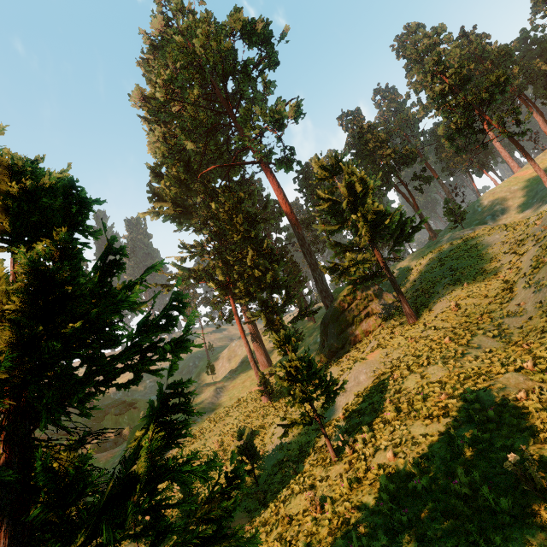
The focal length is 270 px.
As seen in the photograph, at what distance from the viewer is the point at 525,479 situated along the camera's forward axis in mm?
5469

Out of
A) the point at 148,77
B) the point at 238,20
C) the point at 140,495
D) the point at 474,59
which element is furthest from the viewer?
the point at 474,59

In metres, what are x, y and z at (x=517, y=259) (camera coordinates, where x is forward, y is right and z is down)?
(18.98, 16.94, -0.98)

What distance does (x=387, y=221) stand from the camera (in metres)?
18.9

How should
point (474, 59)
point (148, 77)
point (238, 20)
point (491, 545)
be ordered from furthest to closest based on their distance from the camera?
point (474, 59), point (148, 77), point (238, 20), point (491, 545)

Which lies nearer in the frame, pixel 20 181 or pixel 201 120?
pixel 20 181

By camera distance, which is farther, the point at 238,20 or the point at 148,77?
the point at 148,77

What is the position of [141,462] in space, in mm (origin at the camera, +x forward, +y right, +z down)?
(2359, -1139, 1633)

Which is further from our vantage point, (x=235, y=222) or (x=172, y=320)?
(x=235, y=222)

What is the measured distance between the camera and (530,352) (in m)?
11.4

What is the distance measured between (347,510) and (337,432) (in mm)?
6582

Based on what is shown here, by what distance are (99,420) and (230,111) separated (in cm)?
5748

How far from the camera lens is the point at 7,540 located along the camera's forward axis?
3.29m

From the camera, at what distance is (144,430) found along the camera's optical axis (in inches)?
119

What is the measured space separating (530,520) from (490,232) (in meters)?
31.0

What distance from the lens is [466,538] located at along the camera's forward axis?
17.5 feet

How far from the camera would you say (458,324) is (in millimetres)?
17234

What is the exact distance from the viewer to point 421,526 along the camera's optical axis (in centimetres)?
630

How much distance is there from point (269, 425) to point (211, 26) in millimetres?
52604

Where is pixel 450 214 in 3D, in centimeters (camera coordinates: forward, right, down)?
(4128, 2677, -897)

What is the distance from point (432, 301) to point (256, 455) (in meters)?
18.1

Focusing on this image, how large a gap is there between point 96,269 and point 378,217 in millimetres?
19506

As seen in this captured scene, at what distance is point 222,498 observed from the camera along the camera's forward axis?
17.9ft
